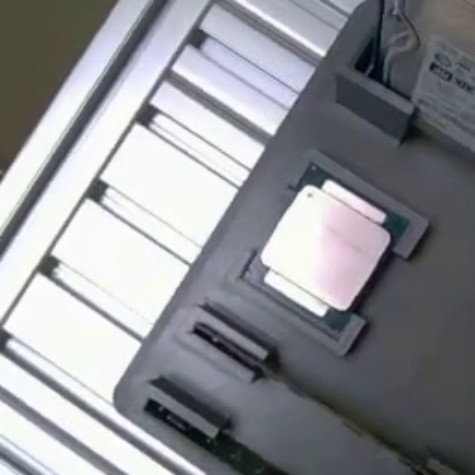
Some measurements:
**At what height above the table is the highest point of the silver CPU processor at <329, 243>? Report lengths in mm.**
23 mm

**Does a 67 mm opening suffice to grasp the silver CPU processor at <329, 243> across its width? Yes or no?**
yes

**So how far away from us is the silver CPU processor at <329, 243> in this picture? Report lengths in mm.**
291 mm

